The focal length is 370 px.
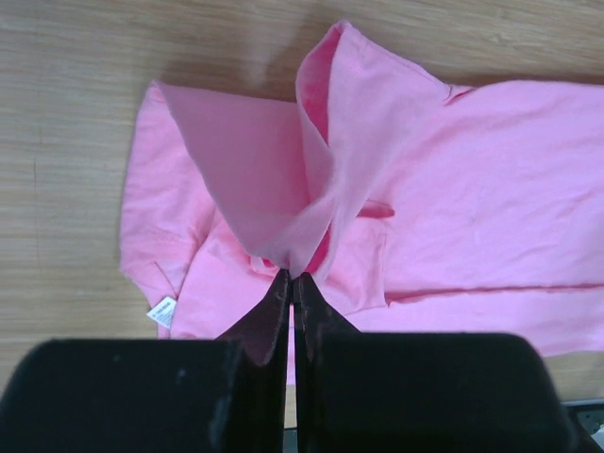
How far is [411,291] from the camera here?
15.20 inches

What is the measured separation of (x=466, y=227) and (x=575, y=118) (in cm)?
12.9

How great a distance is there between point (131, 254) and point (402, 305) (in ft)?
0.886

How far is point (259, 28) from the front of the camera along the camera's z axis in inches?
9.51

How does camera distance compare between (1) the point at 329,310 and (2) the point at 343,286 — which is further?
(2) the point at 343,286

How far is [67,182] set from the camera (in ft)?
0.874

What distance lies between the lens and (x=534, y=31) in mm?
276

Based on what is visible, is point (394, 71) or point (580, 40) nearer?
point (394, 71)

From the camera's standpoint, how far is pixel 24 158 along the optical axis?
0.253m

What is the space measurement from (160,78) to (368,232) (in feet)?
0.681

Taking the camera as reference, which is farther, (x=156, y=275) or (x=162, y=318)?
(x=162, y=318)

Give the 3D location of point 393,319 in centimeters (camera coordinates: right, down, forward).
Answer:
(9.8, 9.9, 40.2)

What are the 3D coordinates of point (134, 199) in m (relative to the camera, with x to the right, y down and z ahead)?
(-0.129, -0.022, 0.282)

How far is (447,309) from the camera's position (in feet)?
1.346

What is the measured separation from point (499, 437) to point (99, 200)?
30.3 centimetres

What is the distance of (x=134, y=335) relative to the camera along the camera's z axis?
34.6 centimetres

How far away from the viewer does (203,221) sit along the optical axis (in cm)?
30.2

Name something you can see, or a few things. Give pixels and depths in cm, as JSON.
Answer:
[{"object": "cloth", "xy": [472, 188], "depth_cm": 33.5}]
